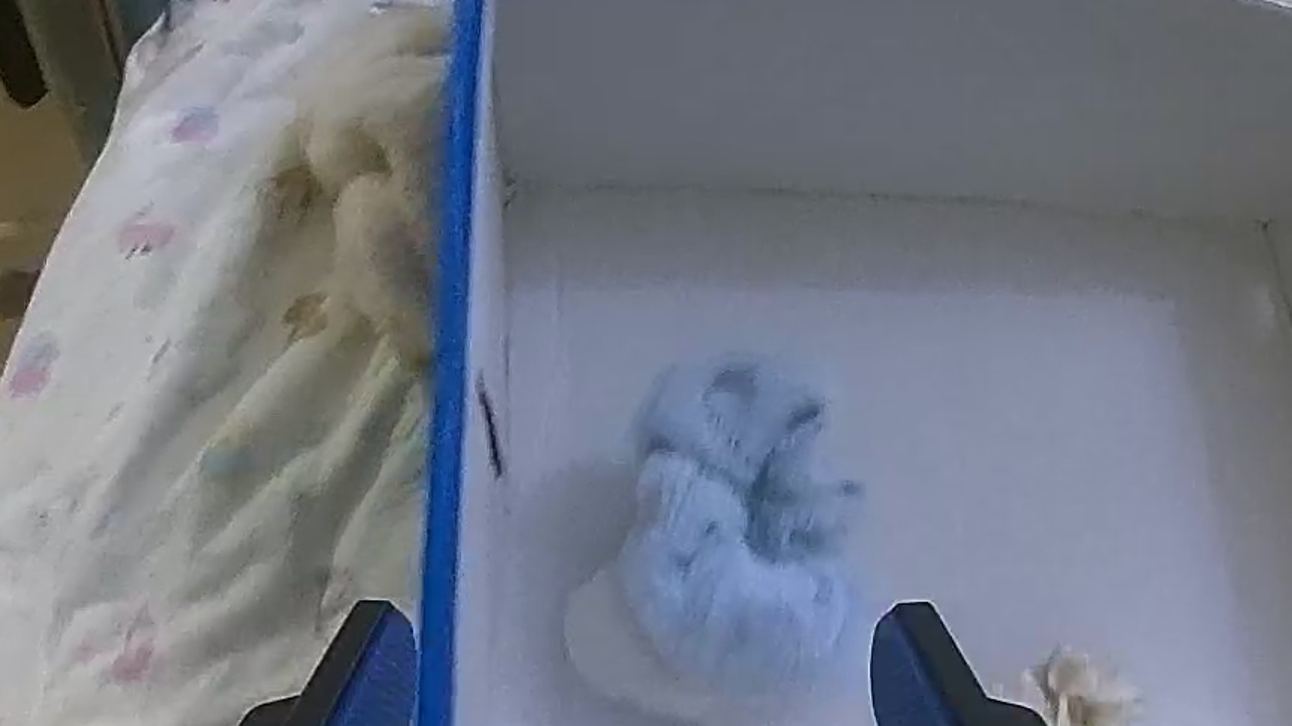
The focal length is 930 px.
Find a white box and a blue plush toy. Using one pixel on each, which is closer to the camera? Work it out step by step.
White box: at (997, 135), depth ≈ 29.6 cm
Blue plush toy: at (723, 608), depth ≈ 21.8 cm
Compare the depths: 21.8 < 29.6
Closer to the camera: blue plush toy
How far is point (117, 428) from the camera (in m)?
0.286
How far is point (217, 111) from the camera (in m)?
0.380
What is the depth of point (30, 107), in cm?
66.7
